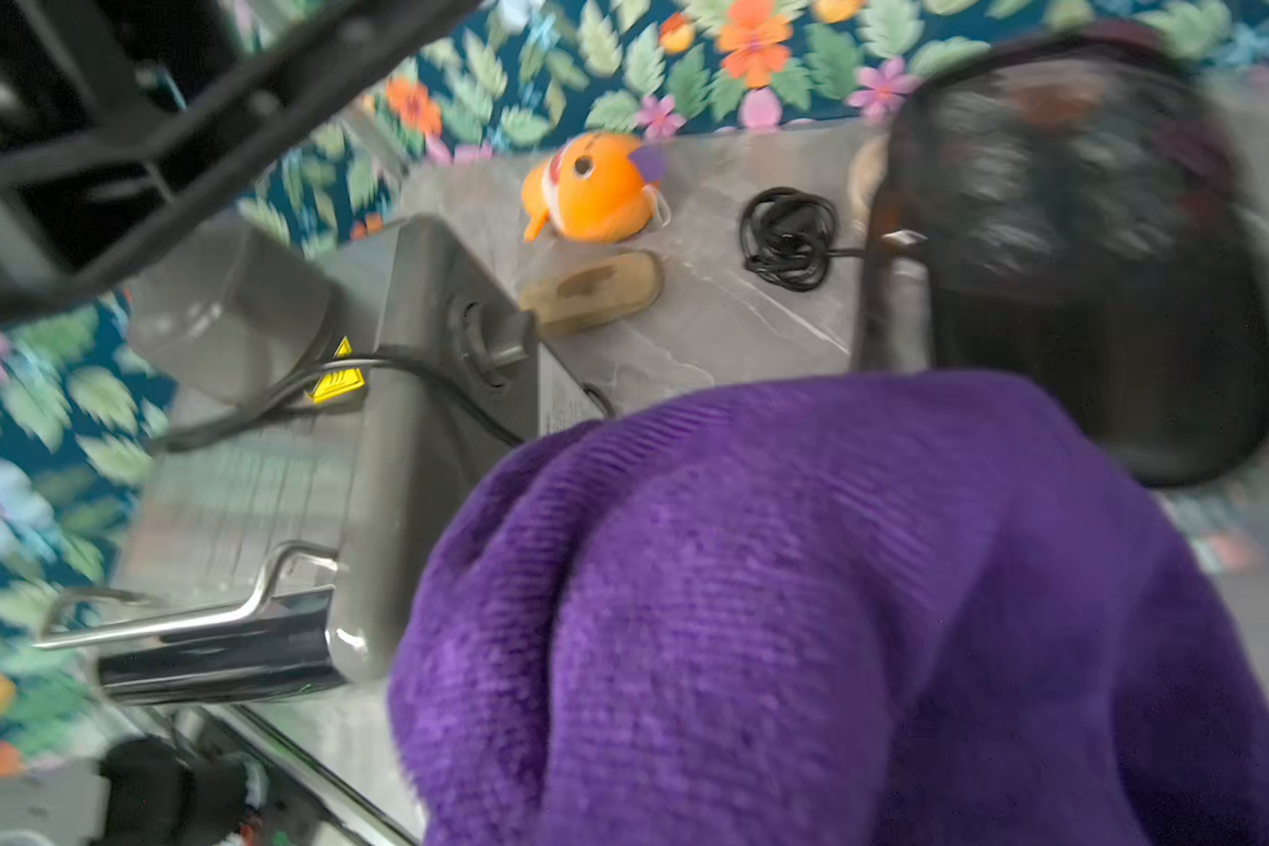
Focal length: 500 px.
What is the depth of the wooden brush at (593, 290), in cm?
53.2
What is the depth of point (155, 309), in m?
0.200
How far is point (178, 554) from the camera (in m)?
0.216
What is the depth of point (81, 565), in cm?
59.6
